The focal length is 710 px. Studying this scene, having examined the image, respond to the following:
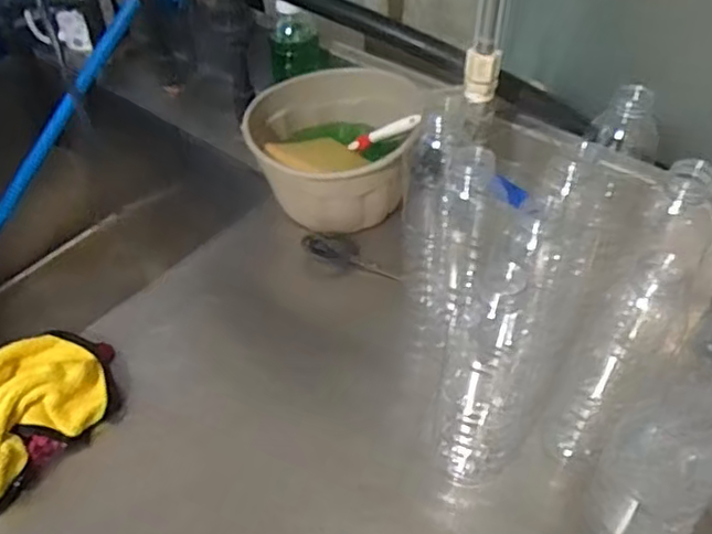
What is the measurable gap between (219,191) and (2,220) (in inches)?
15.02

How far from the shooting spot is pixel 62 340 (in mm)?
627

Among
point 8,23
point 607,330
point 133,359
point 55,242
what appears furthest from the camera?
point 55,242

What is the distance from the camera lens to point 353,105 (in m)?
0.770

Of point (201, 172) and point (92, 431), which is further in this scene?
point (201, 172)

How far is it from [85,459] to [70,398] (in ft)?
0.172

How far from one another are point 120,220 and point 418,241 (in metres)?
0.785

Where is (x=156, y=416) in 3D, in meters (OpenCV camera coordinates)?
(-0.176, 0.132, 0.613)

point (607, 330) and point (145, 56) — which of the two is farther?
point (145, 56)

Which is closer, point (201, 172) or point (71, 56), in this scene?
point (71, 56)

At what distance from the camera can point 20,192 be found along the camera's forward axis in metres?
1.028

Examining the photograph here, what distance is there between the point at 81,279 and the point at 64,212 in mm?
148

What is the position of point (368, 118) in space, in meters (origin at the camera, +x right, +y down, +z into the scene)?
(0.013, -0.160, 0.777)

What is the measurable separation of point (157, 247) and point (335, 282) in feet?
2.317

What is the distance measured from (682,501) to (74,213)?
1.041 meters

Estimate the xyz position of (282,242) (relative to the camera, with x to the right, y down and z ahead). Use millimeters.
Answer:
(-76, -25, 728)

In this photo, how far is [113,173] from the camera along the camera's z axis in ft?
3.826

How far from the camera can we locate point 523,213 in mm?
465

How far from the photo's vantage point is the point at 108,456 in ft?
1.911

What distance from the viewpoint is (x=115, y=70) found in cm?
100.5

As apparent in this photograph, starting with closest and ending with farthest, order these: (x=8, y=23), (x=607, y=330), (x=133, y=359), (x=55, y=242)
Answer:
(x=607, y=330), (x=133, y=359), (x=8, y=23), (x=55, y=242)

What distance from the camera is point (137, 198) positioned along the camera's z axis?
4.072 ft

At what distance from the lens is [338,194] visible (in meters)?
0.686
